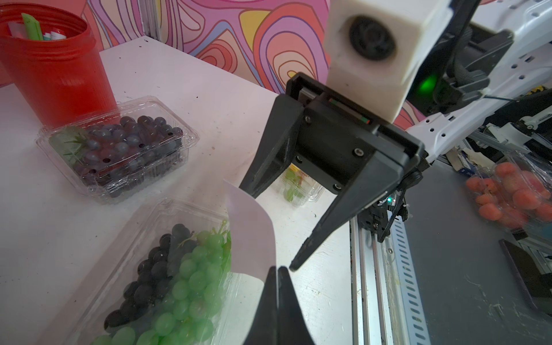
In this picture, the large grape box at (x=113, y=151) is left of the gripper or right? Answer in a sentence.
It's left for the large grape box at (x=113, y=151).
What's the camera depth reading for the large grape box at (x=113, y=151) (cm)? Answer in a sentence.
I'd estimate 26.8 cm.
